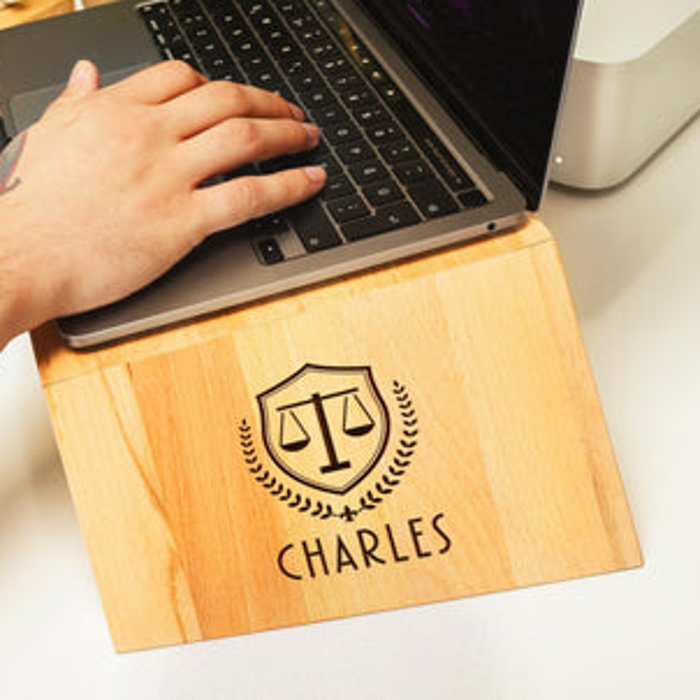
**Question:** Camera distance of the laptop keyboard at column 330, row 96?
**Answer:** I'd estimate 37.4 in.

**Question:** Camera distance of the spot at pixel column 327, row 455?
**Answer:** I'd estimate 32.0 in.

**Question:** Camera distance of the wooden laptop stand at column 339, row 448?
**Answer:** I'd estimate 32.0 in.

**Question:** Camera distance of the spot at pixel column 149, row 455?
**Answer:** I'd estimate 31.7 in.

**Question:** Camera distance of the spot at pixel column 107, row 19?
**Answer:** I'd estimate 41.9 in.

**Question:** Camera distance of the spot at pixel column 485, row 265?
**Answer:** I'd estimate 32.0 in.

